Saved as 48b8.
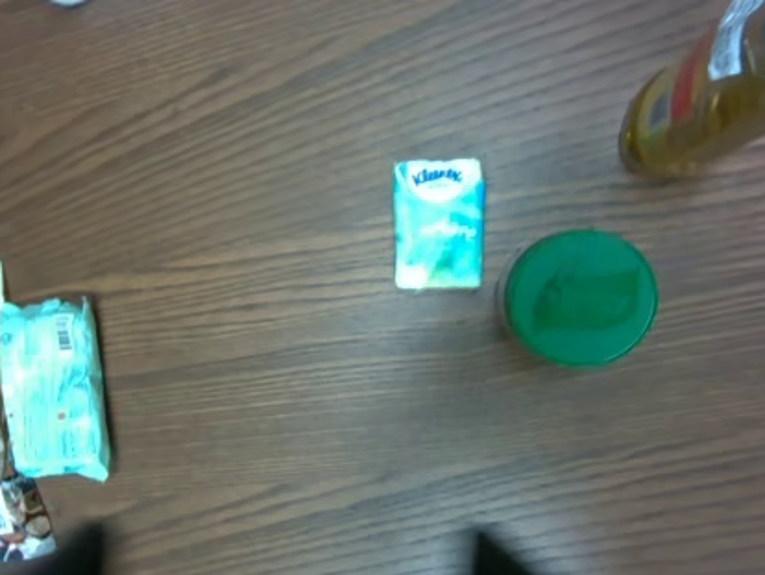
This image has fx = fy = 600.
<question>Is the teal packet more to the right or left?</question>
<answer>Left</answer>
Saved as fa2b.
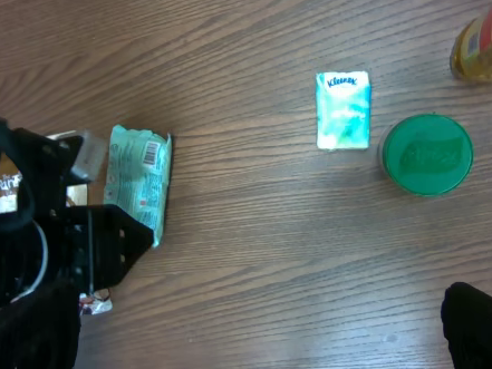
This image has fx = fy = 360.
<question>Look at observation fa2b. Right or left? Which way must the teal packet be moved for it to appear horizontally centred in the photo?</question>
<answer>Left</answer>
